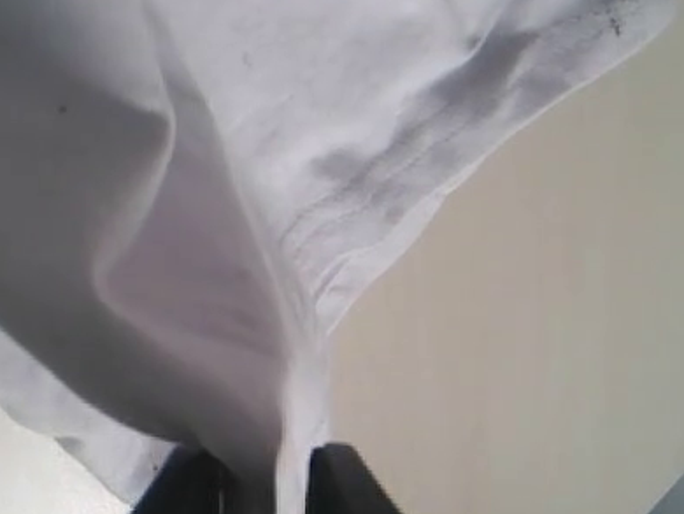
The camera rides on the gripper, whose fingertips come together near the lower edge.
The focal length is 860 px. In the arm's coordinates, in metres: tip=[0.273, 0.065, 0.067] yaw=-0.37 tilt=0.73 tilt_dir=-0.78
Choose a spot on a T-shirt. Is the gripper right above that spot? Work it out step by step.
T-shirt: pixel (230, 144)
Going straight down, the gripper lands at: (28, 267)
Error right in the image ≈ 0.056 m
Error up in the image ≈ 0.005 m
Image right, in the arm's axes = (cos(yaw), sin(yaw)) = (cos(-0.37), sin(-0.37)) = (0.932, -0.362)
Image up, in the arm's axes = (-sin(yaw), cos(yaw)) = (0.362, 0.932)
Move = error right × image right + error up × image up = 0.056 × (0.932, -0.362) + 0.005 × (0.362, 0.932) = (0.054, -0.016) m
Target = tip + move = (0.273, 0.065) + (0.054, -0.016) = (0.327, 0.049) m
Length of the move = √(0.054² + (-0.016)²) = 0.056 m
Lined up (within 0.02 m)? 0.056 ≥ 0.02, so no
